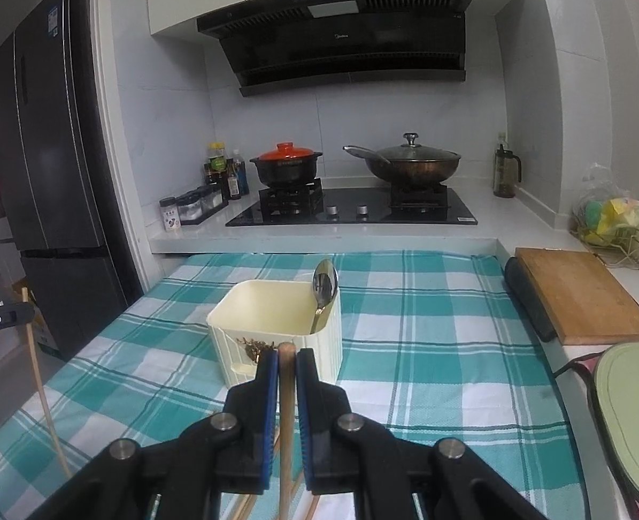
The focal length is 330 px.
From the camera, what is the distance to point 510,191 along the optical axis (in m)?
1.051

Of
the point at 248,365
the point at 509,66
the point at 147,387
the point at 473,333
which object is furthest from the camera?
the point at 509,66

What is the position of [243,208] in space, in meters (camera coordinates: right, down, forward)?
(-0.276, -0.188, 1.166)

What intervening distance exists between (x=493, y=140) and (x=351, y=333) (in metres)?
1.047

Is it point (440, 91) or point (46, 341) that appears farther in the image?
point (46, 341)

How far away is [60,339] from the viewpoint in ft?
4.372

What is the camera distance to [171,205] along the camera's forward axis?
37.66 inches

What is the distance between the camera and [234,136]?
1334mm

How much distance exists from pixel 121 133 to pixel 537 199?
1.293 m

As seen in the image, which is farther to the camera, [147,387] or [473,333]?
[473,333]

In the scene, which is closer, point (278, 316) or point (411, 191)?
point (278, 316)

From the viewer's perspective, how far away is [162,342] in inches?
21.58

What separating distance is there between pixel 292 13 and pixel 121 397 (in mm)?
1108

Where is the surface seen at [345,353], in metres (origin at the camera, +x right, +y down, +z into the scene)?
(0.042, 0.145, 0.499)

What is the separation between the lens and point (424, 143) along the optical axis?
119.4 centimetres

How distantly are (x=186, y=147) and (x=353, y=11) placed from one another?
31.05 inches

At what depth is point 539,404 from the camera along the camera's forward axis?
1.132ft

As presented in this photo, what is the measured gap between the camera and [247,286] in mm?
487

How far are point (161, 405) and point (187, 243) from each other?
604 millimetres

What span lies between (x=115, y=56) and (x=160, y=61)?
23.3 centimetres

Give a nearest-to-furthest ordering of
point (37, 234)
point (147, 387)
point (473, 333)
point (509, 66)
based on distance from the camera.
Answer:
point (147, 387) → point (473, 333) → point (509, 66) → point (37, 234)

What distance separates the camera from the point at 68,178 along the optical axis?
0.861 meters

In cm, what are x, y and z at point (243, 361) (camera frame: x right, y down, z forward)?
(-9.5, 12.8, 39.5)
